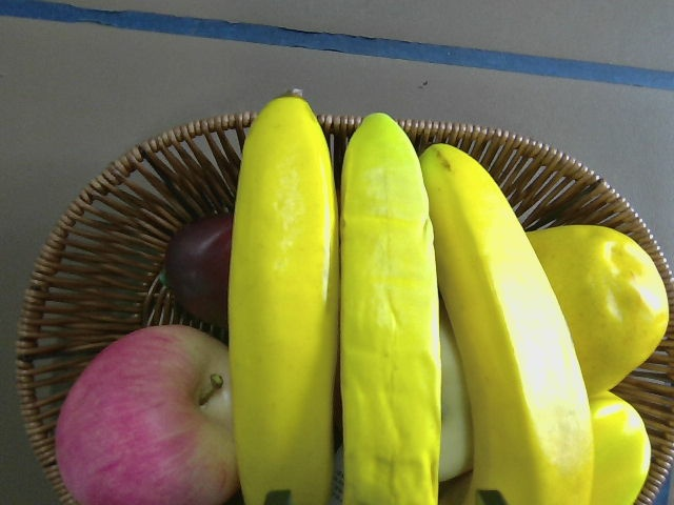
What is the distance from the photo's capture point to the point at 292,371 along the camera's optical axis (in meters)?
0.162

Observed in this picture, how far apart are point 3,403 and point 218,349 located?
145 mm

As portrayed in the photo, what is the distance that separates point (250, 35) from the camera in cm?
26.4

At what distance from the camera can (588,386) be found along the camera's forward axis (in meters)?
0.200

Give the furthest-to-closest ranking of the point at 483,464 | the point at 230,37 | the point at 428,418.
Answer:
the point at 230,37 → the point at 483,464 → the point at 428,418

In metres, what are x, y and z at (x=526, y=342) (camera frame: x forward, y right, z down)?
(0.168, 0.065, 0.032)

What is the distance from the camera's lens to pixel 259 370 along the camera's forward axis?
0.164 metres

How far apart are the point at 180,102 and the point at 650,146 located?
0.849 feet

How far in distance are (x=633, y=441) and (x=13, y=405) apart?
31.0cm

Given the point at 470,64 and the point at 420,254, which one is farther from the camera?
the point at 470,64

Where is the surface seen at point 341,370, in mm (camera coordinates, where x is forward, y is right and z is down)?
(160, 1, 39)

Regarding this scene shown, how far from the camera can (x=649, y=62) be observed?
0.875ft

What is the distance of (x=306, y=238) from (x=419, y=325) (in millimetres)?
47

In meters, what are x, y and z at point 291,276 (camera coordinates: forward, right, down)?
(0.162, -0.016, 0.008)

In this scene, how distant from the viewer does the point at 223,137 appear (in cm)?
22.3

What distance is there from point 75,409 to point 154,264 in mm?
86

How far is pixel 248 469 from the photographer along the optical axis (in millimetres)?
170

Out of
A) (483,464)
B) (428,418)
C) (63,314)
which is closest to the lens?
(428,418)

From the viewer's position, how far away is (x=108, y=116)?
26.4 cm

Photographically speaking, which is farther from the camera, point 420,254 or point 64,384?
point 64,384

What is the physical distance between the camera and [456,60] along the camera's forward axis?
26.6cm

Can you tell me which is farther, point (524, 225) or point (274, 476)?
point (524, 225)

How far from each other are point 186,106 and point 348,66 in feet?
0.296
